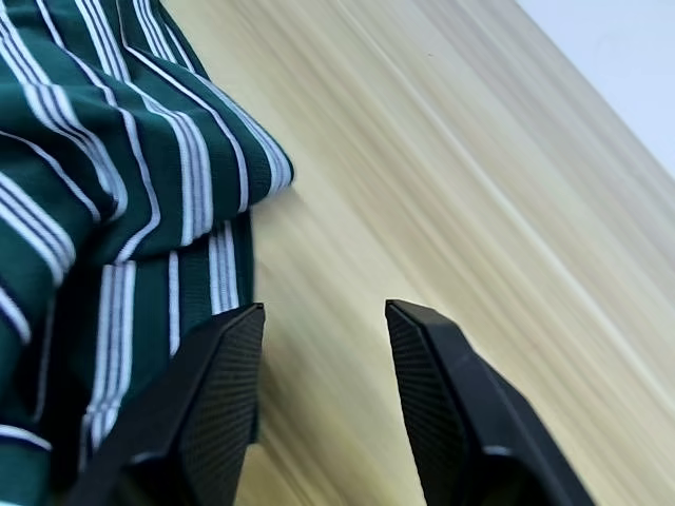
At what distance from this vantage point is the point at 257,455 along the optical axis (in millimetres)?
106

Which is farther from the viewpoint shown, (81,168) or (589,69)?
(589,69)

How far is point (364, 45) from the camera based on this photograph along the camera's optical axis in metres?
0.24

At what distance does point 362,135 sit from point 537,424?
0.584 ft

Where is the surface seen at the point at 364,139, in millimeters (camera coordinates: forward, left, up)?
(195, -16, 80)

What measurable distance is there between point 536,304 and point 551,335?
0.064ft

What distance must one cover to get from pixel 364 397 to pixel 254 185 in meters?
0.10

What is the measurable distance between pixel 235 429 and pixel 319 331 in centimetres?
6.1

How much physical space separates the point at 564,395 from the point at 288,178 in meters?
0.18

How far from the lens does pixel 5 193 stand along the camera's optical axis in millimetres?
86

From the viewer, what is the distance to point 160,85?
14.1cm

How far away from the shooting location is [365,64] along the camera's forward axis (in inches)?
8.96

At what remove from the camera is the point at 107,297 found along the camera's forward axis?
0.341ft

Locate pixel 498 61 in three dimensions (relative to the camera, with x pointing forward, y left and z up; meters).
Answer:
(0.325, -0.163, 0.213)

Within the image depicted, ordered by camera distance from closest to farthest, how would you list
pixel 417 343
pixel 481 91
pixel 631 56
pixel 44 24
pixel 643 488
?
pixel 417 343 < pixel 44 24 < pixel 643 488 < pixel 481 91 < pixel 631 56

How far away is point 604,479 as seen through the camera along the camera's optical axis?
156 mm

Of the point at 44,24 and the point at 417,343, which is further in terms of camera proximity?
the point at 44,24

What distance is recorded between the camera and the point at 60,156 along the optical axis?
0.10 meters

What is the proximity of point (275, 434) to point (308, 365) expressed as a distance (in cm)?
2.6

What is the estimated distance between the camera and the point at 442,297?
0.550ft

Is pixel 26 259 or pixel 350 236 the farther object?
pixel 350 236

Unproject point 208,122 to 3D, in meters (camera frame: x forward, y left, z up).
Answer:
(0.125, 0.050, 0.058)

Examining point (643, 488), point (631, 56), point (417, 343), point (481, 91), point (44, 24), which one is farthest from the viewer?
point (631, 56)
